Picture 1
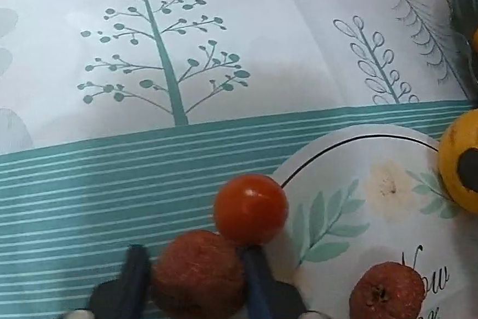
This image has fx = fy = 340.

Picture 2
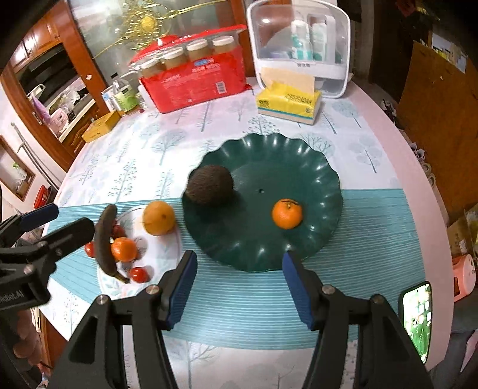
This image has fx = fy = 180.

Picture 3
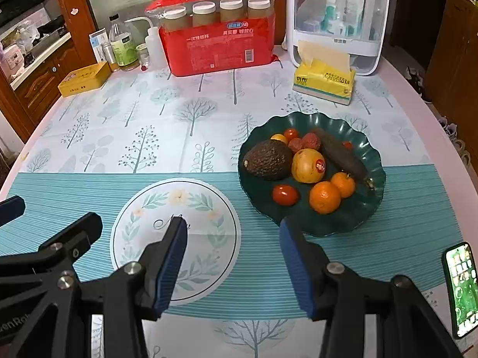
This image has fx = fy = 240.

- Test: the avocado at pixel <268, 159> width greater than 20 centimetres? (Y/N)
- N.
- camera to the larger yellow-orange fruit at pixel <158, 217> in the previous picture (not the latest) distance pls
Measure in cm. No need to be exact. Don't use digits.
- Twenty-four centimetres.
